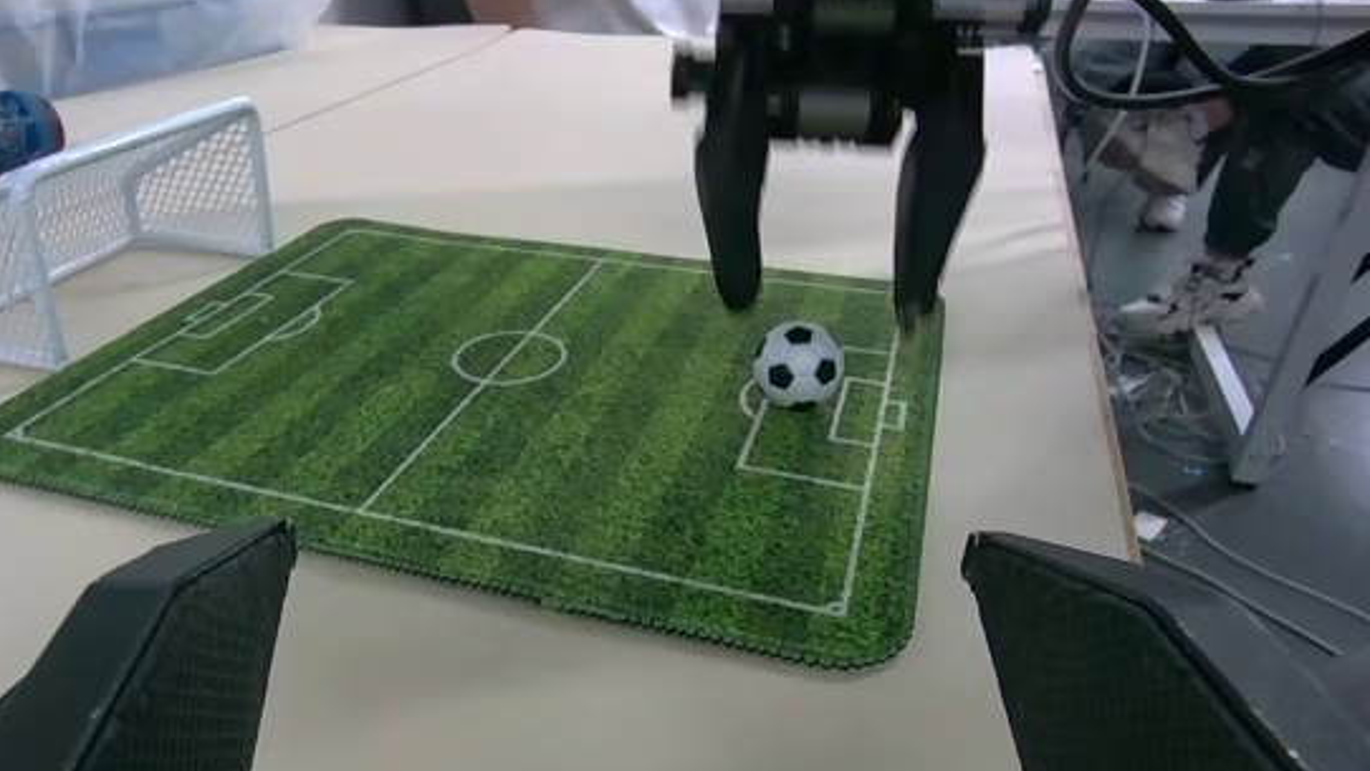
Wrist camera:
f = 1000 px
### From where this photo was taken, how far away is the soccer ball at <800, 367>?
(A) 54.1 cm (B) 25.5 cm
B

### open gripper how much for the soccer ball at <800, 367>?
(A) 4.4 cm (B) 2.3 cm (C) 8.7 cm
B

